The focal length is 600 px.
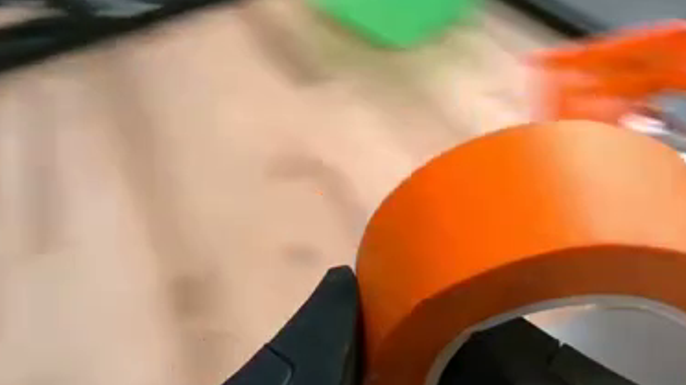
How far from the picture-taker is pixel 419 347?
0.082 metres

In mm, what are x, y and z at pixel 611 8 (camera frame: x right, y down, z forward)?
(970, -667, 2162)

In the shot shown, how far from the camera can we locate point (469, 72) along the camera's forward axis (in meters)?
0.475

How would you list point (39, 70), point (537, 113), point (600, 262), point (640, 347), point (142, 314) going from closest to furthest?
point (600, 262) < point (640, 347) < point (142, 314) < point (537, 113) < point (39, 70)

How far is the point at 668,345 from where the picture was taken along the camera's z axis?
9.7cm

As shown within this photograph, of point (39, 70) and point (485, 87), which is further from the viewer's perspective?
point (39, 70)

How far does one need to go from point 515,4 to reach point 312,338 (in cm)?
52.9

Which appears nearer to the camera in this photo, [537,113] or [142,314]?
[142,314]

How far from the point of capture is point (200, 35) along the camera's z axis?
0.588 m

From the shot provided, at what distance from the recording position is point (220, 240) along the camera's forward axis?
1.215 feet

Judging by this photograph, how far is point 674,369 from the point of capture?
0.324 feet

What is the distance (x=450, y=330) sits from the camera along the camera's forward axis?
8.0 centimetres

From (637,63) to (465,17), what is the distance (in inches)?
7.27

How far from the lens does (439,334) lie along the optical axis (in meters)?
0.081

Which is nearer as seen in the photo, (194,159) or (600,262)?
(600,262)

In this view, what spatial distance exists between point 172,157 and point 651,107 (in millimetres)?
327

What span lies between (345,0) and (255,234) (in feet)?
0.867

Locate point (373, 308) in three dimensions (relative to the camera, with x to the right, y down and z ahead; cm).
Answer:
(0.4, 1.7, 8.6)

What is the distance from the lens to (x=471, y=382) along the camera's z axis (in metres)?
0.081

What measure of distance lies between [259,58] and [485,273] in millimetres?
493

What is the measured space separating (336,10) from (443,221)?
0.511 metres

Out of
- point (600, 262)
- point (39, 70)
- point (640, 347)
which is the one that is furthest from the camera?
point (39, 70)

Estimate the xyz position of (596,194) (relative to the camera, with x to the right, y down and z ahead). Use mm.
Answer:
(33, 0, 77)
